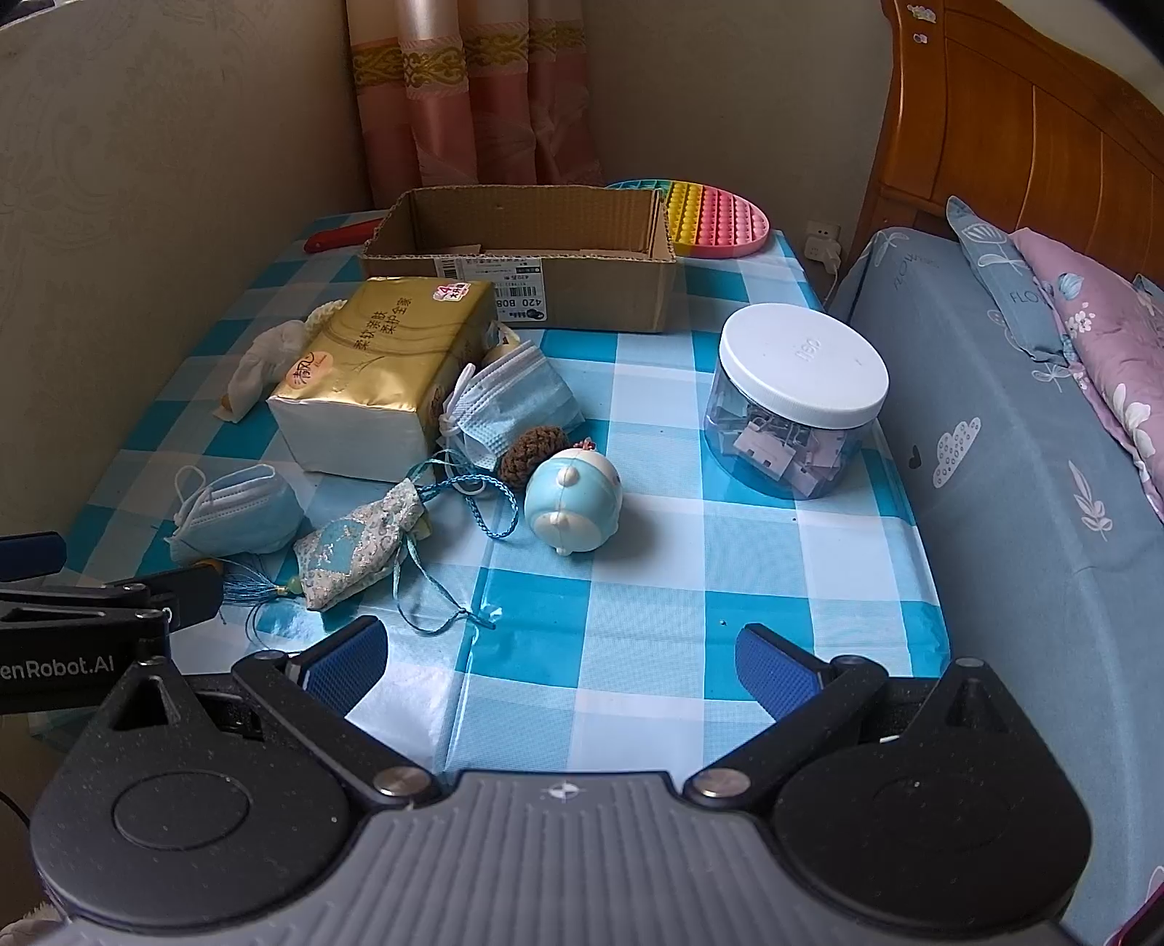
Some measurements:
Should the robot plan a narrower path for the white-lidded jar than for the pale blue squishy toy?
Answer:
no
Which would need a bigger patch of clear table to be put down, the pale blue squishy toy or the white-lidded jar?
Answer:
the white-lidded jar
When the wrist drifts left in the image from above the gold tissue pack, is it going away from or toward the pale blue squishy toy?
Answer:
away from
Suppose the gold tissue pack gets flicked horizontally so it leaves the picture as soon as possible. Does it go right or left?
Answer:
left
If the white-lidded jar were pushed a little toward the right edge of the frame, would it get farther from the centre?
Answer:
yes
